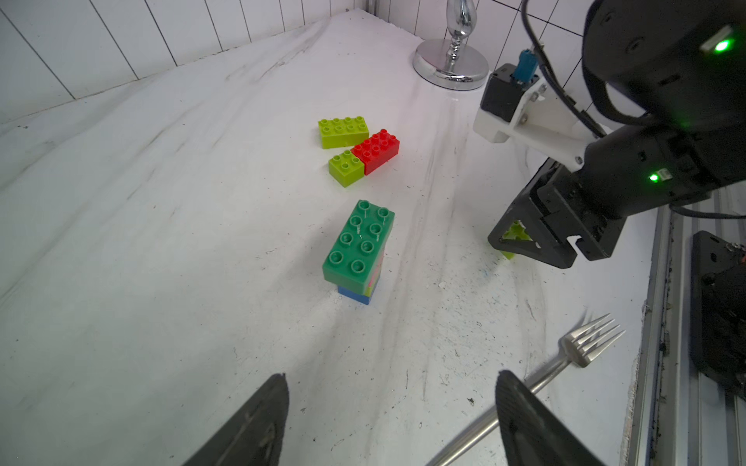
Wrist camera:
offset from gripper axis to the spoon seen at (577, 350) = 0.176 m right; 0.110 m down
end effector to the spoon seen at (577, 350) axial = 0.107 m
